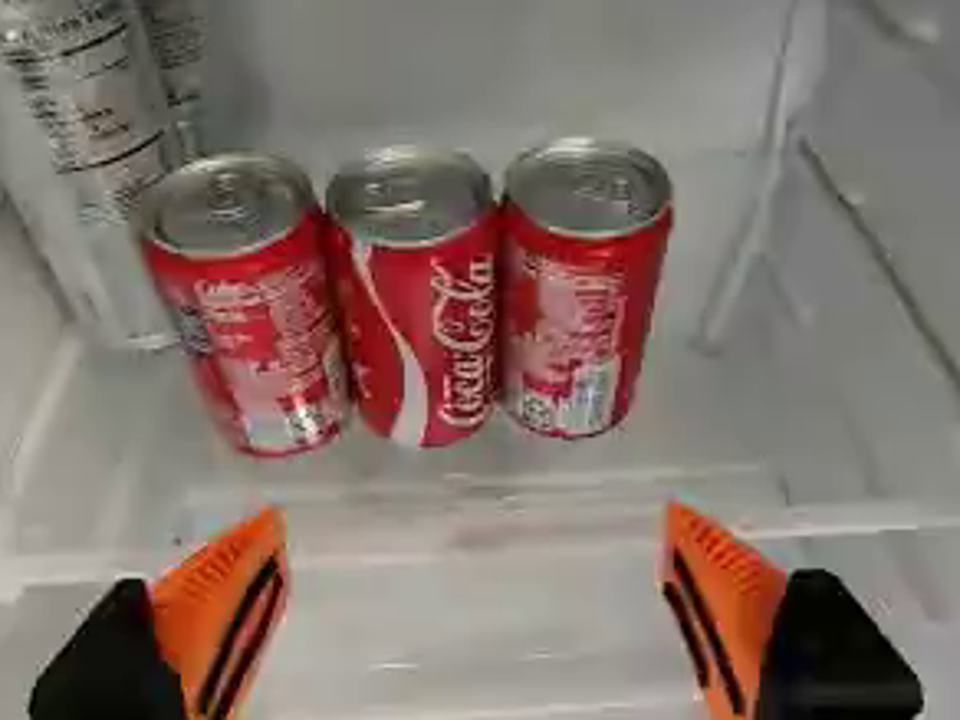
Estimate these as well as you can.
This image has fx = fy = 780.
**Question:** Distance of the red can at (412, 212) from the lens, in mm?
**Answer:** around 250 millimetres

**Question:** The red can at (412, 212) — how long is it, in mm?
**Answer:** around 108 millimetres

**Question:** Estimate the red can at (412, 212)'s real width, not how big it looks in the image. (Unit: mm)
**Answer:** around 53 millimetres

